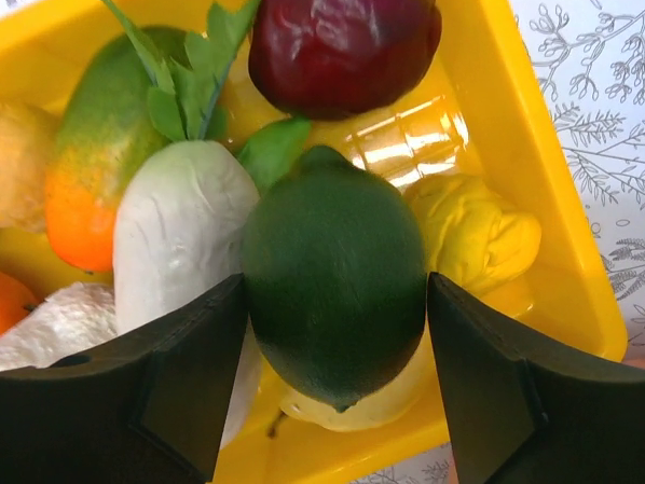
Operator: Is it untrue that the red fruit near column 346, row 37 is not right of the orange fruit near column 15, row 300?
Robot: yes
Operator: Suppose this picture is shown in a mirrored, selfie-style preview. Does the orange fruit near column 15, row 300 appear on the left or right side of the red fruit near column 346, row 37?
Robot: right
